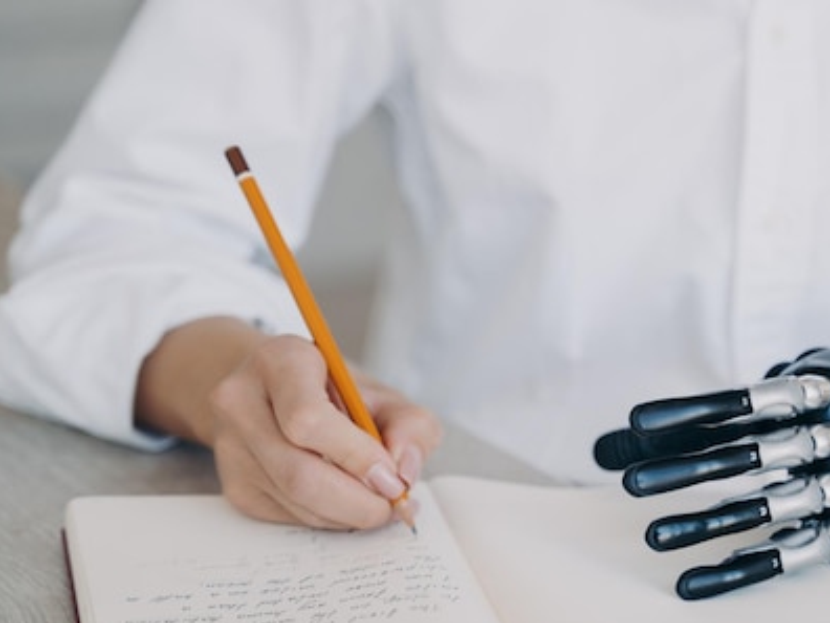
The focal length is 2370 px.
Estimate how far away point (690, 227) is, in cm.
105.3
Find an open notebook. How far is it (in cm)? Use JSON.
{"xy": [424, 611], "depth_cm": 76.5}
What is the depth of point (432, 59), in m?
1.04
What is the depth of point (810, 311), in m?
1.07
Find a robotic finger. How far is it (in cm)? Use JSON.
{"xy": [734, 460], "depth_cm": 80.7}
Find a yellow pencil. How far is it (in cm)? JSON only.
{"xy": [311, 307], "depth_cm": 86.9}
